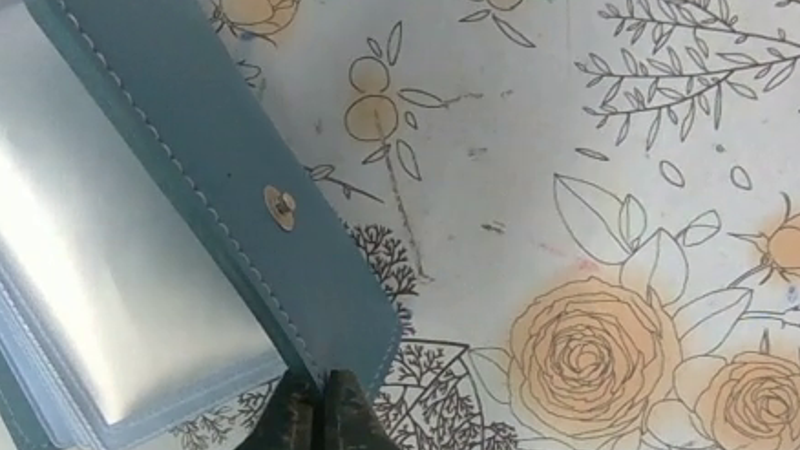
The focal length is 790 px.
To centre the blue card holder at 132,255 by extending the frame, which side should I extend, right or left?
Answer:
left
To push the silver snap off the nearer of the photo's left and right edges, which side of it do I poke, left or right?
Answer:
right
